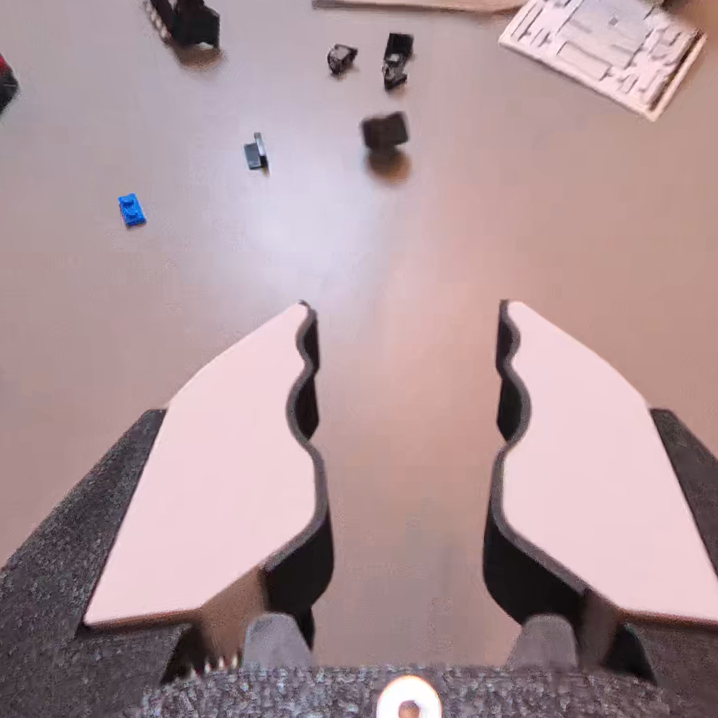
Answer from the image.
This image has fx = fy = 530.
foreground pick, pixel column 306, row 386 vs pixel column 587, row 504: pixel column 587, row 504
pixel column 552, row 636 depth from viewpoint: 0.058 m
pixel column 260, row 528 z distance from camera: 0.074 m
